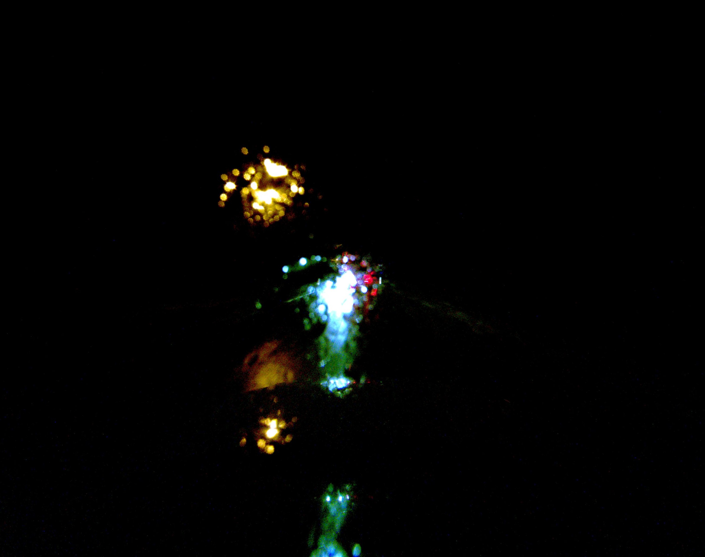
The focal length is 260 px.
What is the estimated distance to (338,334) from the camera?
6.99 m

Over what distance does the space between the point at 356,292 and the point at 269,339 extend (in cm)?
1884

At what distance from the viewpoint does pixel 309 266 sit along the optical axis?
1583 inches

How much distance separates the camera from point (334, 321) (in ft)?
29.6

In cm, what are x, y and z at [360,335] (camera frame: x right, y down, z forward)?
(8, 152, 695)

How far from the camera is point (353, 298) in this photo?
25346mm

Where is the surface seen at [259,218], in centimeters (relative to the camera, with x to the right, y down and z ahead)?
(-580, -341, 1555)

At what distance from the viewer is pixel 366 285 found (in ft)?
83.4

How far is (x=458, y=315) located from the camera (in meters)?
9.39

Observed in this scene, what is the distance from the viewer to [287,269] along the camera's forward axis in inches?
2091

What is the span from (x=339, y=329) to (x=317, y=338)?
0.97 meters

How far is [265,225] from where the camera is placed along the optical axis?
52578mm

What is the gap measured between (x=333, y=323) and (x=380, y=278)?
32.0 m

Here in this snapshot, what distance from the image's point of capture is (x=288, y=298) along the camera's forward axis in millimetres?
17911

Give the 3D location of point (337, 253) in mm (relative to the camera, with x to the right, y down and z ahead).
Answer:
(-5269, -6418, 71682)
